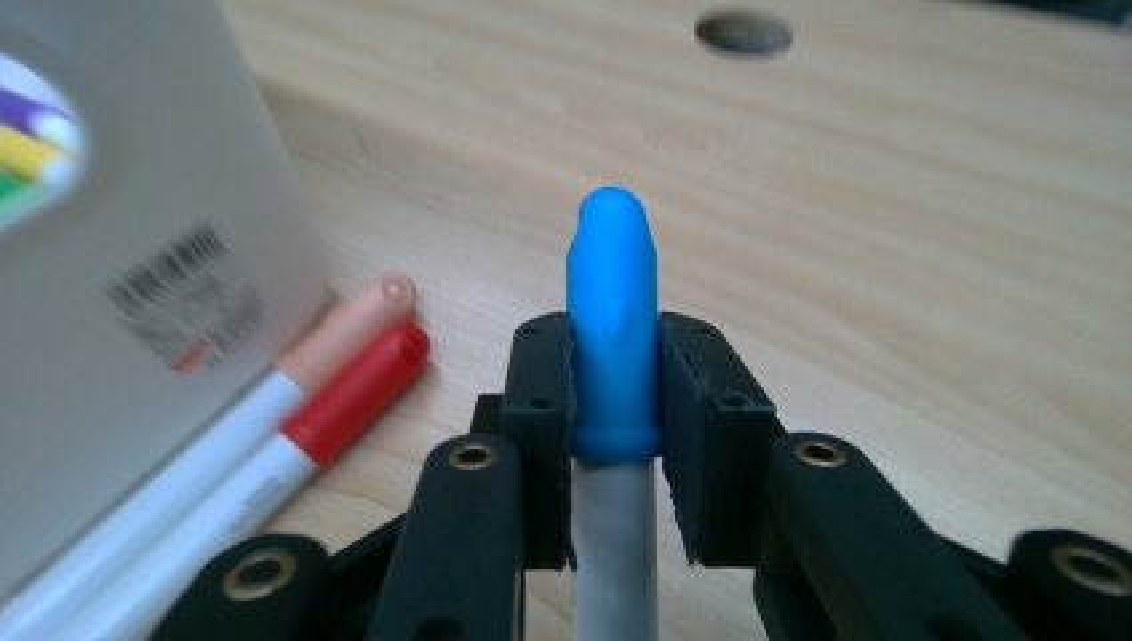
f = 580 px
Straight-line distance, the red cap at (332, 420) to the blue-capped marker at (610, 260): 0.09 metres.
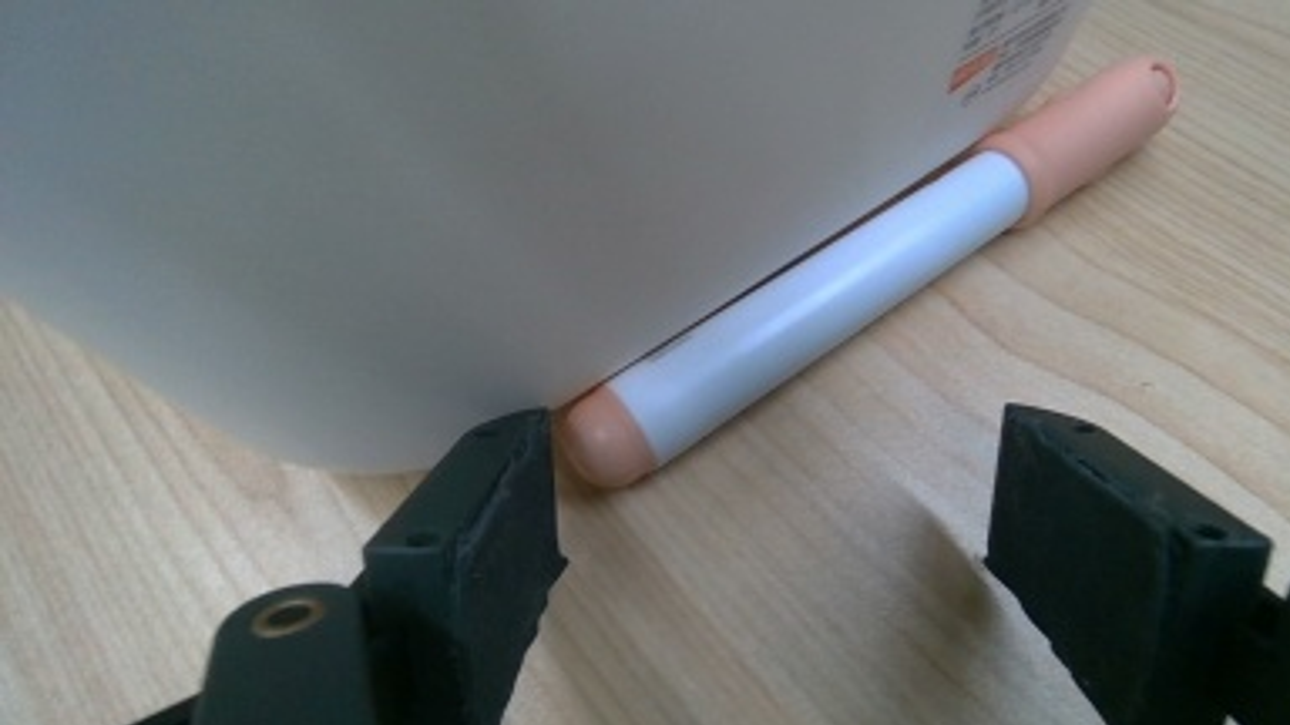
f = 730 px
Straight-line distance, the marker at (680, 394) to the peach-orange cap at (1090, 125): 0.09 metres.
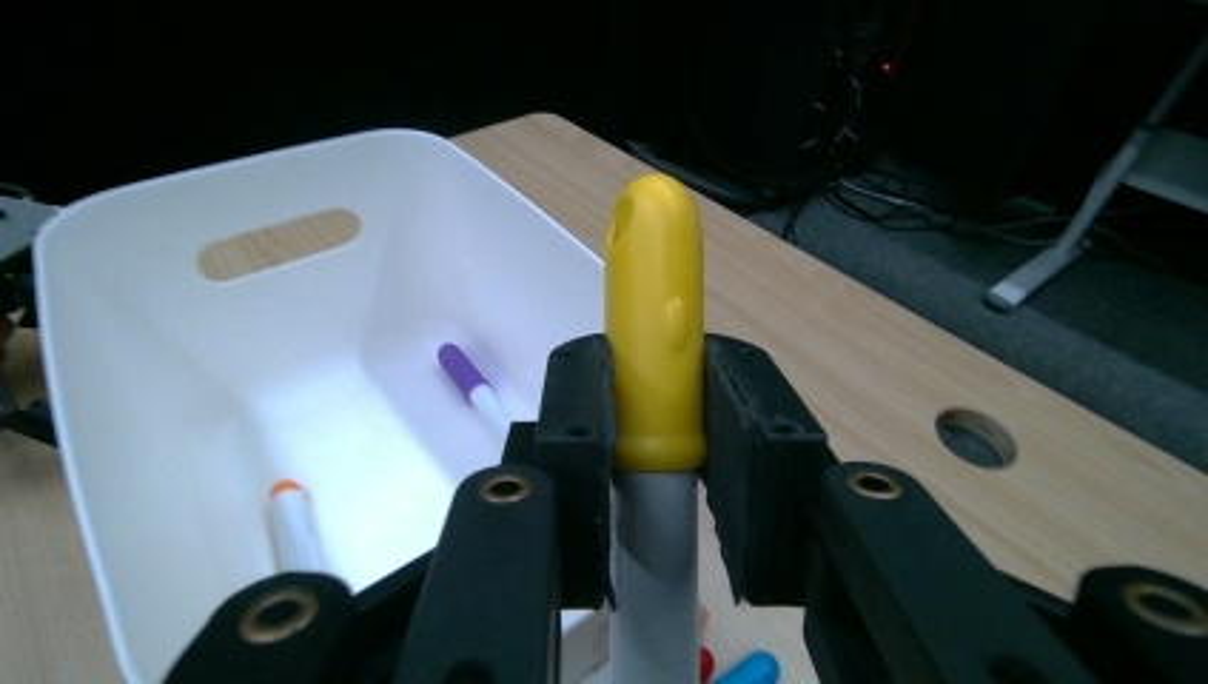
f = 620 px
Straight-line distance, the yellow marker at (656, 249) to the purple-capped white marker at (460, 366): 0.30 metres.
